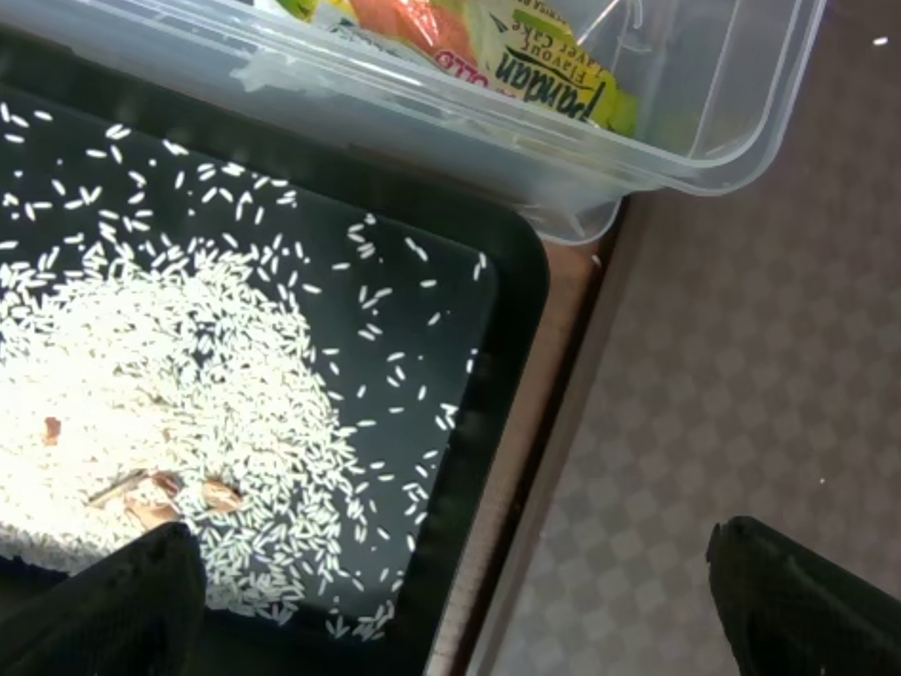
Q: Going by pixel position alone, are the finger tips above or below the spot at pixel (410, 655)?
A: Above
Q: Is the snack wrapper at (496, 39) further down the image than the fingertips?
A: No
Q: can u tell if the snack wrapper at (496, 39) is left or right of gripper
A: Right
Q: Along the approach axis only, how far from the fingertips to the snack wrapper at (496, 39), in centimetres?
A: 17.7 centimetres
